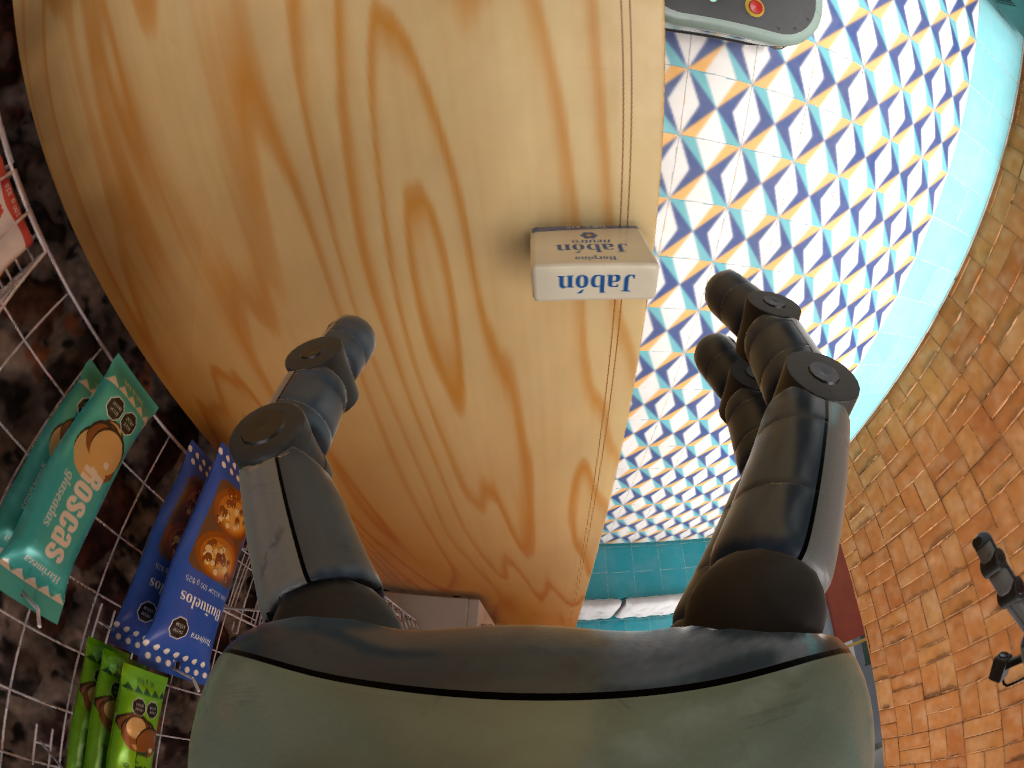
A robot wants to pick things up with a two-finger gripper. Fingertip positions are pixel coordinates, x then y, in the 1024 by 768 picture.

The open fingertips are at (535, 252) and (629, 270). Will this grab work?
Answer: No

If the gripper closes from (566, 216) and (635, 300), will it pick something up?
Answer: Yes

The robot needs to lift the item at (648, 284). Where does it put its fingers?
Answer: [[578, 301], [589, 216]]

